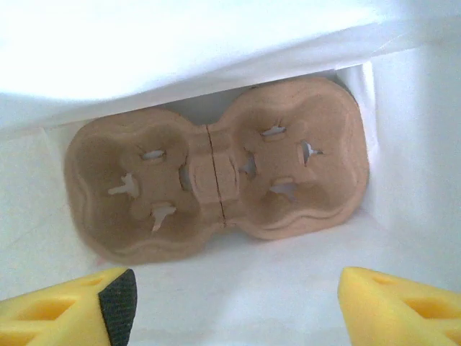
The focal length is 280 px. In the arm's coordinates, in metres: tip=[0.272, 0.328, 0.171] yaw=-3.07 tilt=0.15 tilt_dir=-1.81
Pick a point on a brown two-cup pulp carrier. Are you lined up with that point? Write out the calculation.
Brown two-cup pulp carrier: at (216, 169)
Going straight down, the gripper lands at: (227, 177)
Offset right in the picture ≈ -0.008 m
Offset up in the picture ≈ 0.006 m
Picture right, in the arm's axes = (cos(yaw), sin(yaw)) = (cos(-3.07), sin(-3.07)) = (-0.997, -0.072)
Picture up, in the arm's axes = (-sin(yaw), cos(yaw)) = (0.072, -0.997)
Move = offset right * picture right + offset up * picture up = -0.008 * (-0.997, -0.072) + 0.006 * (0.072, -0.997) = (0.008, -0.005) m
Goal = tip + move = (0.272, 0.328) + (0.008, -0.005) = (0.280, 0.323) m
Length of the move = sqrt(0.008^2 + (-0.005)^2) = 0.009 m
Lined up (within 0.02 m)? 0.009 < 0.02, so yes
